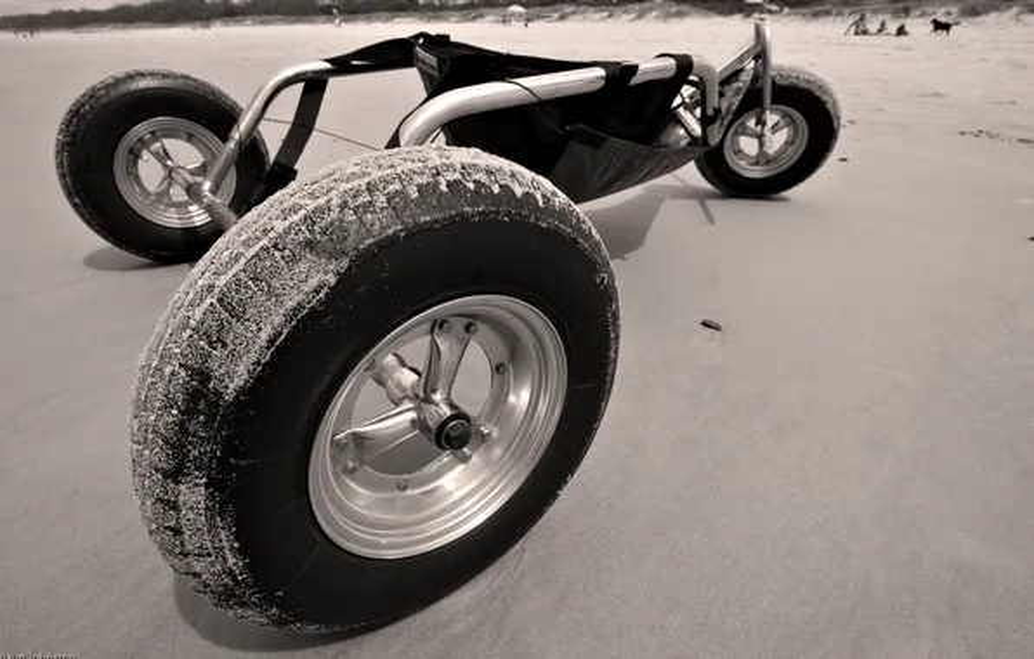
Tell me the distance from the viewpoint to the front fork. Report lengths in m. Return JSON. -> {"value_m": 2.74}
